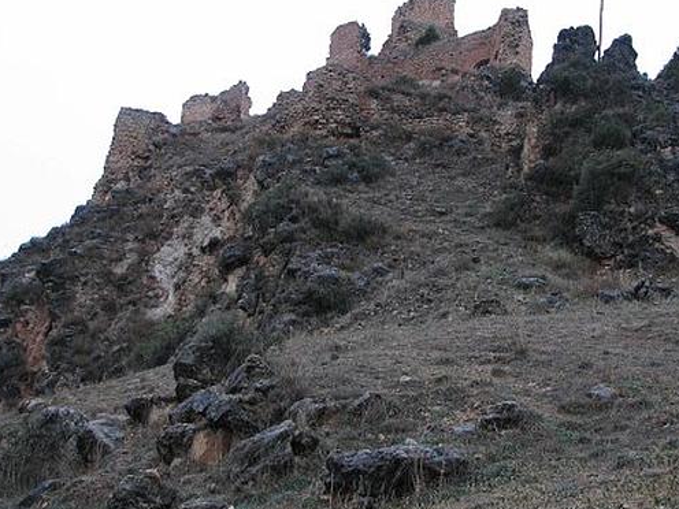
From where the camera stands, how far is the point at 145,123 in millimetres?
28979

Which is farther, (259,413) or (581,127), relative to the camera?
(581,127)

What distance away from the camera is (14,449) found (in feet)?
36.6

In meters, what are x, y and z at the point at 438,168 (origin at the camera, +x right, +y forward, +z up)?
(2.19, 21.28, 1.89)

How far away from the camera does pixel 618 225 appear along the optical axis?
15.7 m

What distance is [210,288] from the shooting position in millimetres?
19299

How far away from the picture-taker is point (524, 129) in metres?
20.5

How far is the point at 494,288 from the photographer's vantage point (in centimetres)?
1430

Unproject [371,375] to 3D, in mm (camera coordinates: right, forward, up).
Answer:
(340, 10237, -1277)

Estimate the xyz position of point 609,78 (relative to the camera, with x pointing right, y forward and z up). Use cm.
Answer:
(549, 1943, 357)

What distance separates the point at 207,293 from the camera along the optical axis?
19083 millimetres

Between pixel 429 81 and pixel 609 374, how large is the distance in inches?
684

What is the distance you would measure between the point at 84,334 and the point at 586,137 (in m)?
11.3

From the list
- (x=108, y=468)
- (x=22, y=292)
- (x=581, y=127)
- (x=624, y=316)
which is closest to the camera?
(x=108, y=468)

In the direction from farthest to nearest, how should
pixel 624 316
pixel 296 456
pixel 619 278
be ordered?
pixel 619 278 > pixel 624 316 > pixel 296 456

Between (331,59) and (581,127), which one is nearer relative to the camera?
(581,127)

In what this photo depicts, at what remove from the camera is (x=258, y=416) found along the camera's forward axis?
31.9ft

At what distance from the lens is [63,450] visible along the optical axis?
1093cm

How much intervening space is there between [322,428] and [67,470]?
327cm

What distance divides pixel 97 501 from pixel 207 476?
1.14 metres

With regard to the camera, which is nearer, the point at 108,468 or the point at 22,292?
the point at 108,468

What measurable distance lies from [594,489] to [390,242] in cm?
1073

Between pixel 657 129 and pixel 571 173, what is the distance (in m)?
1.78
